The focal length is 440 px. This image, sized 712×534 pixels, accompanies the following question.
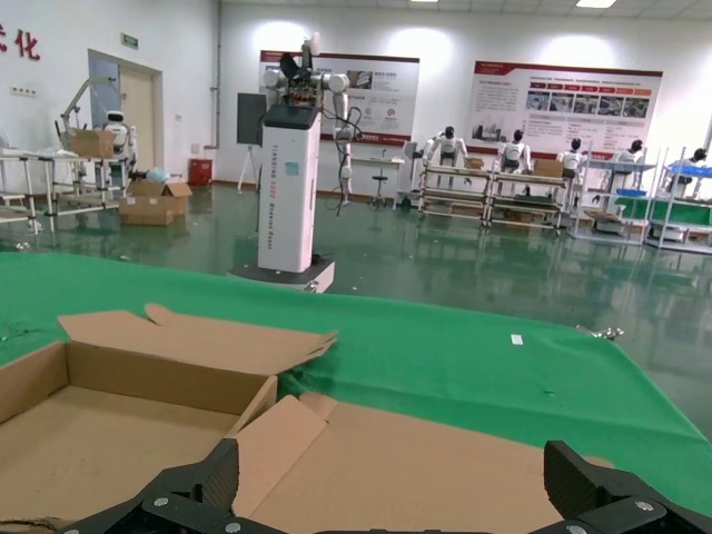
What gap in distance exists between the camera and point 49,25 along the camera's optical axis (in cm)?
481.8

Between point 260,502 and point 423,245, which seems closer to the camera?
point 260,502

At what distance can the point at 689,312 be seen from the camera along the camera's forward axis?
327.9 centimetres

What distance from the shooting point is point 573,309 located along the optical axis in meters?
3.170

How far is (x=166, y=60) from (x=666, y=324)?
22.296ft

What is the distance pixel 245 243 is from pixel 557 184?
3.982 meters

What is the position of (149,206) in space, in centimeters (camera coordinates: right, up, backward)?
(-235.3, 71.4, -489.0)

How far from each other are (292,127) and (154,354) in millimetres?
2138

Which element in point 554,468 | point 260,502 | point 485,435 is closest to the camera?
point 554,468

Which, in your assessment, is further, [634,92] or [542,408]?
[634,92]

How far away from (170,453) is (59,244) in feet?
14.139

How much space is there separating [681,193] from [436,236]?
117.94 inches

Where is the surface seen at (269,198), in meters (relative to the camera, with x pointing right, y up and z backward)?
(-0.518, 0.416, -2.550)

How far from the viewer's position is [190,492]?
0.379 feet

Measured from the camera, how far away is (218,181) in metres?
7.394

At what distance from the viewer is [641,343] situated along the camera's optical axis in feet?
8.842

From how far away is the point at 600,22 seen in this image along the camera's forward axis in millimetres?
5751

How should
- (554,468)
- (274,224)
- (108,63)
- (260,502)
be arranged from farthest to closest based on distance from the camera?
1. (108,63)
2. (274,224)
3. (260,502)
4. (554,468)

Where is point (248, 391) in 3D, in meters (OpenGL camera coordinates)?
(-0.115, -0.127, -0.456)

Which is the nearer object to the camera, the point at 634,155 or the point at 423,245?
the point at 423,245

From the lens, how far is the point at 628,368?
0.613m

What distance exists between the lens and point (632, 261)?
15.395ft

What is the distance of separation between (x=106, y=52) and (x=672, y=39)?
7274 millimetres
